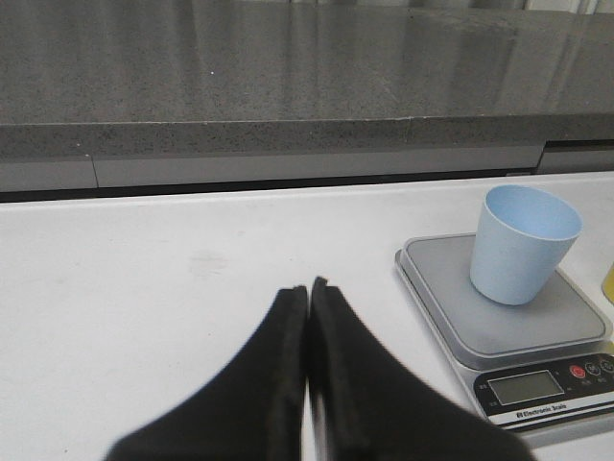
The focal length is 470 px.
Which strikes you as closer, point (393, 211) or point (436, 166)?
point (393, 211)

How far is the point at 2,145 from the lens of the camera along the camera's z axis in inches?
19.46

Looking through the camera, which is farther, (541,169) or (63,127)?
(541,169)

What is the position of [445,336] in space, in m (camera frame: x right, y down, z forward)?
(0.115, 0.106, 0.393)

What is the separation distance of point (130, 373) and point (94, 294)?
100mm

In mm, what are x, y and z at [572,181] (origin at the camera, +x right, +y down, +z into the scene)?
(374, -40, 670)

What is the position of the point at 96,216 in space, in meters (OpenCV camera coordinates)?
(-0.237, 0.008, 0.531)

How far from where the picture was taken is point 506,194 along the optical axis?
40.7 cm

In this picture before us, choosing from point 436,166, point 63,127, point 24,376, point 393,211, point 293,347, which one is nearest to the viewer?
point 293,347

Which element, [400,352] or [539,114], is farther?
[539,114]

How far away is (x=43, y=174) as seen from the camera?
537mm

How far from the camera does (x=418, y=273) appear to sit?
43.8 centimetres

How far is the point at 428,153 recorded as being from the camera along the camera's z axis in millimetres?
630

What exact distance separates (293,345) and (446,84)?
0.653 m

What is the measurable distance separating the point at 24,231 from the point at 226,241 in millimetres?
211

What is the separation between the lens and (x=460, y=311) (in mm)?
401

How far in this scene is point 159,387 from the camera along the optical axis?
1.188 feet

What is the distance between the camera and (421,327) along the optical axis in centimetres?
42.9

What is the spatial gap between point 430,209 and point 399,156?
85 millimetres

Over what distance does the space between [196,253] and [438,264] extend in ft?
0.803

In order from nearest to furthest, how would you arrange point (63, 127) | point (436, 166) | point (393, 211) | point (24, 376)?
point (24, 376) → point (63, 127) → point (393, 211) → point (436, 166)

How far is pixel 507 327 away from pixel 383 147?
276 mm

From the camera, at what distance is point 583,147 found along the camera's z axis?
2.236 feet
